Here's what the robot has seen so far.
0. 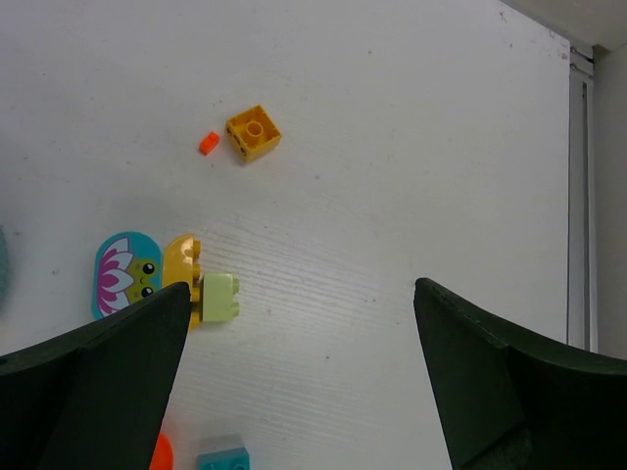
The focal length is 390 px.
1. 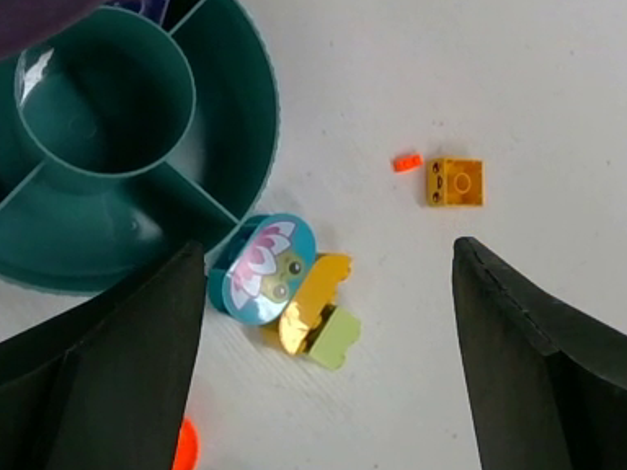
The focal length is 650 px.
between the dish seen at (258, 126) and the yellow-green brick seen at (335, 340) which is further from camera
The yellow-green brick.

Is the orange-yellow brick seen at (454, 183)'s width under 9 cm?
Yes.

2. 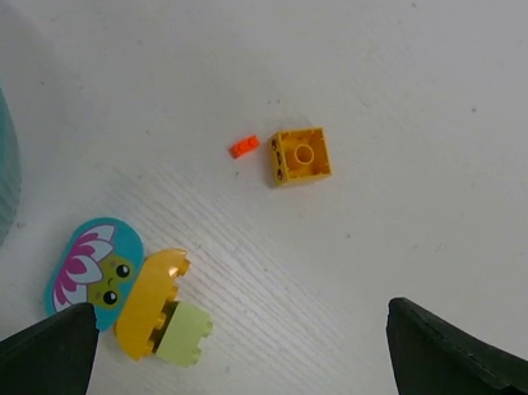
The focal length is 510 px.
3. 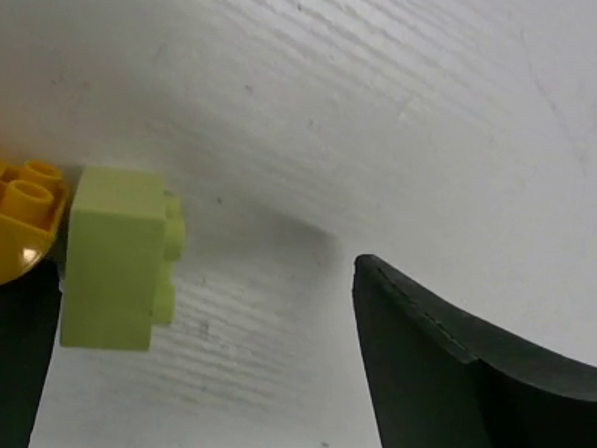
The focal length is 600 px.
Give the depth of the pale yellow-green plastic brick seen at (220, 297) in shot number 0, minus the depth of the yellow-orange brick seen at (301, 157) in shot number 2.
-7.1 cm.

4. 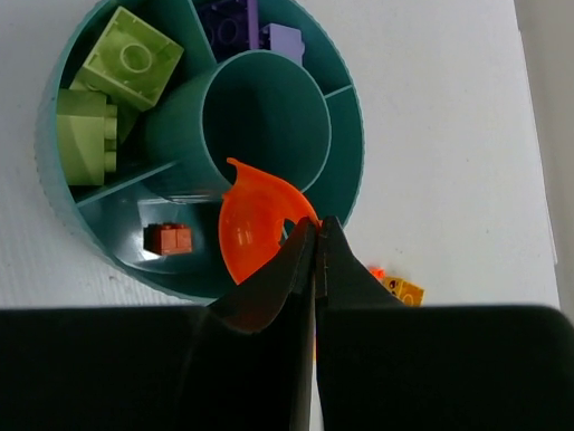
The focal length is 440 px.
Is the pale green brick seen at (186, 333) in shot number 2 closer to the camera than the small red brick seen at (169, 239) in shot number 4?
No.

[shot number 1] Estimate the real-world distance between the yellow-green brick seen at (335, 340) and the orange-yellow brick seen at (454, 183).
12.9 cm.

